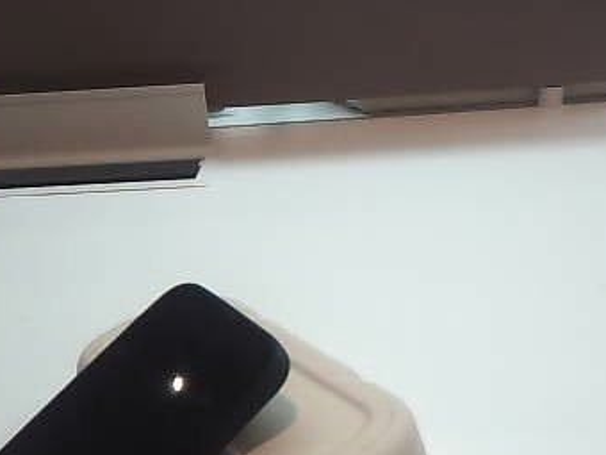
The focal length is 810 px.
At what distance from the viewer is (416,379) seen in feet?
1.290

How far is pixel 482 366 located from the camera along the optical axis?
1.306 feet

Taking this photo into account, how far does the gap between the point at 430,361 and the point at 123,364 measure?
165mm

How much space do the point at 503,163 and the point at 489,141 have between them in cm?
5.6

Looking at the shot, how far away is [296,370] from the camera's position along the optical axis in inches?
12.56

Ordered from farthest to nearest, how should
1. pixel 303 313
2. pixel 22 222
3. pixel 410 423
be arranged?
pixel 22 222, pixel 303 313, pixel 410 423

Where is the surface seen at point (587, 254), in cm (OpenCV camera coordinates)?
(17.6, 1.7, 49.8)

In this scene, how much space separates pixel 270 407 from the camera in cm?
30.0

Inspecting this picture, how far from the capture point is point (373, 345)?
0.424m

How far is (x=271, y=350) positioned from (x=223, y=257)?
25.2cm

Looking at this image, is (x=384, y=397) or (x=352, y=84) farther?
(x=352, y=84)

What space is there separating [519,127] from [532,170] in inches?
4.25

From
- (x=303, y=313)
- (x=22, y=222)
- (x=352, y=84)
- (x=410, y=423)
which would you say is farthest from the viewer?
(x=352, y=84)

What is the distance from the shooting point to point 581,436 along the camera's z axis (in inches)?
13.52

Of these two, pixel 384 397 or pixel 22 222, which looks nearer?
pixel 384 397

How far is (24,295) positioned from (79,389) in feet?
0.720

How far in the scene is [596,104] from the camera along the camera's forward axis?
2.536ft

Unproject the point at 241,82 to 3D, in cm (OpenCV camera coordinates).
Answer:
(-5.7, -13.3, 76.9)

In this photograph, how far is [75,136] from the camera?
29.90 inches

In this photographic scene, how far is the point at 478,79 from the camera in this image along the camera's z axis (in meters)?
0.763

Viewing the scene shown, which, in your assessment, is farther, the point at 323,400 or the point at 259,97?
the point at 259,97

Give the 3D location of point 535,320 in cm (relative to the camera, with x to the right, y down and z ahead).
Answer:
(12.6, 5.0, 43.3)

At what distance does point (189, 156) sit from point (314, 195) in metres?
0.160
